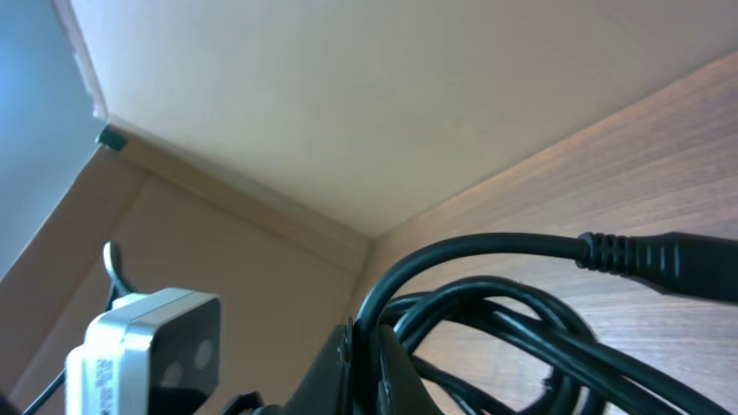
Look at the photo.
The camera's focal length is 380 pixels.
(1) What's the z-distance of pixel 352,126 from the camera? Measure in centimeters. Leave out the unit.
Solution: 65.6
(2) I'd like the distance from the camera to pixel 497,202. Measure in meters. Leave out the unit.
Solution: 0.589
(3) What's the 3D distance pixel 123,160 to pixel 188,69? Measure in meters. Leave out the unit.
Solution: 0.411
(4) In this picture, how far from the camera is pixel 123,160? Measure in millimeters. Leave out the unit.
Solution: 934
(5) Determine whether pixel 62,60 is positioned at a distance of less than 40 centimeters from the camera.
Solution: Nope.
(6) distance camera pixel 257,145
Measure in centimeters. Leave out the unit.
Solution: 83.2
